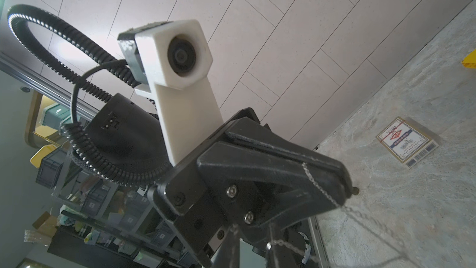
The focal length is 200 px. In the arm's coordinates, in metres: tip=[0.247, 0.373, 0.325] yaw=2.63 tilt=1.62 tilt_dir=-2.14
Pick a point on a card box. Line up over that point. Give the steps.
Card box: at (407, 141)
Where the gripper would land: below the image
Error right in the image ≈ 0.102 m
Error up in the image ≈ 0.273 m
Image right, in the arm's axes = (cos(yaw), sin(yaw)) = (cos(2.63), sin(2.63)) = (-0.872, 0.490)
Image up, in the arm's axes = (-sin(yaw), cos(yaw)) = (-0.490, -0.872)
Move = error right · image right + error up · image up = 0.102 · (-0.872, 0.490) + 0.273 · (-0.490, -0.872) = (-0.223, -0.188) m
Target = tip + move = (0.247, 0.373) + (-0.223, -0.188) = (0.024, 0.185) m
Distance to move = √((-0.223)² + (-0.188)²) = 0.292 m
Lined up before moving (within 0.02 m)? 0.292 ≥ 0.02, so no
